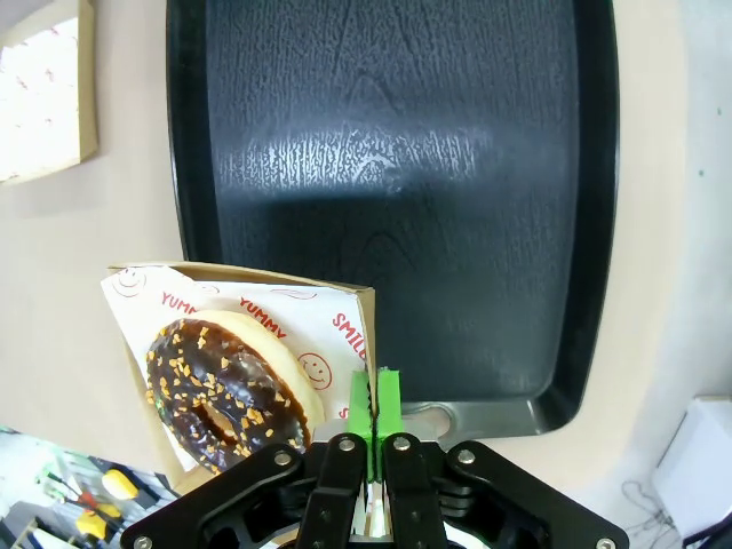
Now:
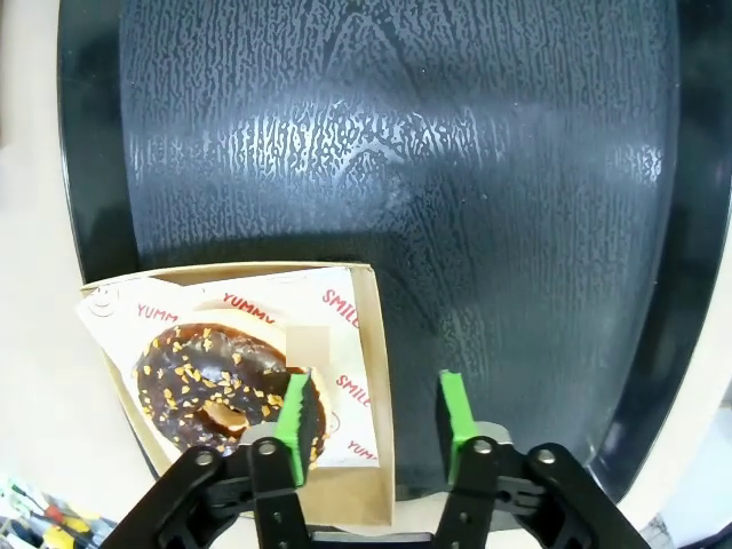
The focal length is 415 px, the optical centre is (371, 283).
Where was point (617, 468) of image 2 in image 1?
[568, 386]
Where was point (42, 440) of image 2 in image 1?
[108, 398]
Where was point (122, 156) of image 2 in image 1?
[211, 165]
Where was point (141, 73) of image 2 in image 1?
[224, 111]
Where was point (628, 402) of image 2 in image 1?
[568, 331]
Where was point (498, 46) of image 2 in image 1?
[450, 92]
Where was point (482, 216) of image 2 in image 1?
[445, 198]
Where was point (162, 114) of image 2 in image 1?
[241, 138]
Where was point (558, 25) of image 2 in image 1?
[489, 73]
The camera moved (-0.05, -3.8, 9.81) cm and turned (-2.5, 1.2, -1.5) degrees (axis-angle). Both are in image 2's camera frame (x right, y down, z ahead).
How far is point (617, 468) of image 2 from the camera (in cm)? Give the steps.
Same point in image 1: (568, 386)
Lens distortion: too large to triangulate
Depth ≈ 19.8 cm
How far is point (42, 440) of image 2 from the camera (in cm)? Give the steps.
Same point in image 1: (108, 398)
Lens distortion: too large to triangulate
Depth ≈ 25.3 cm
